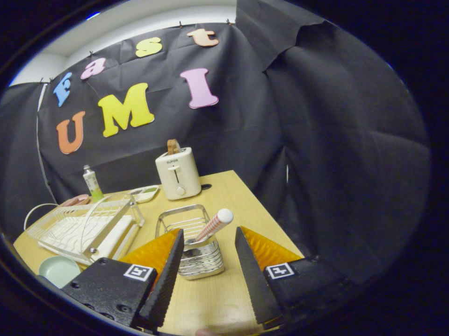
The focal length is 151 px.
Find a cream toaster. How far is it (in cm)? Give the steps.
Pixel: (178, 173)
Opposite edges: (159, 178), (196, 168)
Size in the image = √((196 - 159)² + (178 - 168)²) = 38 px
Real size ≈ 12.9 cm
Distance from the camera = focal length · real size / size in the image = 151 · 12.9 / 38 = 51.3 cm
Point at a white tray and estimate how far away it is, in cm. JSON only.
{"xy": [145, 192], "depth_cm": 61.2}
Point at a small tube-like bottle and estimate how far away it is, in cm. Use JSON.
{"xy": [92, 181], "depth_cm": 53.0}
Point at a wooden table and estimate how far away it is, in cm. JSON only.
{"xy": [233, 196], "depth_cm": 46.0}
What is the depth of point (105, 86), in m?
0.626
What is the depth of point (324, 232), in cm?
53.2
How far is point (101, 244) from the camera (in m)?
0.241
